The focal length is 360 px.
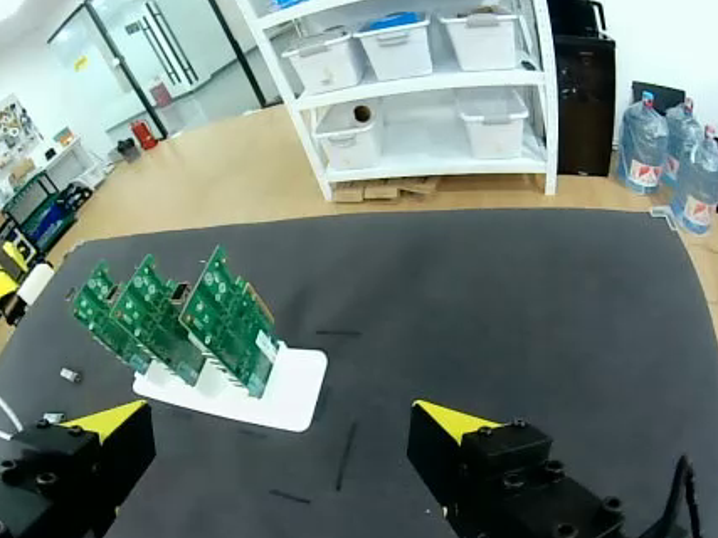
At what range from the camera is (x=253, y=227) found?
49.9cm

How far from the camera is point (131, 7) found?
8.159 feet

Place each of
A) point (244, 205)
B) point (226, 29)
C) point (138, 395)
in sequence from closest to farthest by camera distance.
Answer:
point (138, 395) < point (244, 205) < point (226, 29)

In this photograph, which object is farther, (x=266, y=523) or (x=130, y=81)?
(x=130, y=81)

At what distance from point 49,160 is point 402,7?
4.187 metres

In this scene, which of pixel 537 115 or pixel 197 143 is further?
pixel 197 143

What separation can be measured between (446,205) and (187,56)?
332.5 centimetres

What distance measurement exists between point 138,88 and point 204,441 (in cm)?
453.9

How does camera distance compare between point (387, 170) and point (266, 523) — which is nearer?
point (266, 523)

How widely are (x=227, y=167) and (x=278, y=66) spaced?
1.382 metres

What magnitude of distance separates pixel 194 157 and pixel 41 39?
10.662ft

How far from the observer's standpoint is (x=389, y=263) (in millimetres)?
386

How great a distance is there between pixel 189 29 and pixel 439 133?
9.802 ft

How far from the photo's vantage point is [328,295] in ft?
1.225

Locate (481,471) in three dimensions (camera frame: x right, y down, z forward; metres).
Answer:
(0.029, 0.044, 0.066)

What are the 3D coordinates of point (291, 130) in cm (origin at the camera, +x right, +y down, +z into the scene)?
(-50.8, -112.5, 267.5)

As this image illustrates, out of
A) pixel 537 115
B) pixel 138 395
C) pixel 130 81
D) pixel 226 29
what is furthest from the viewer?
pixel 130 81

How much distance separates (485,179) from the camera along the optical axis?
163.8cm

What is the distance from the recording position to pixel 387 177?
1.704 meters

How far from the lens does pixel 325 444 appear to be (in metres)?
0.259

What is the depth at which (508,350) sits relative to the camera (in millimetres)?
281

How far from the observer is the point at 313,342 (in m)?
0.336

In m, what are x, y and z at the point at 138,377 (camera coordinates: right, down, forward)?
(-0.255, 0.129, 0.344)
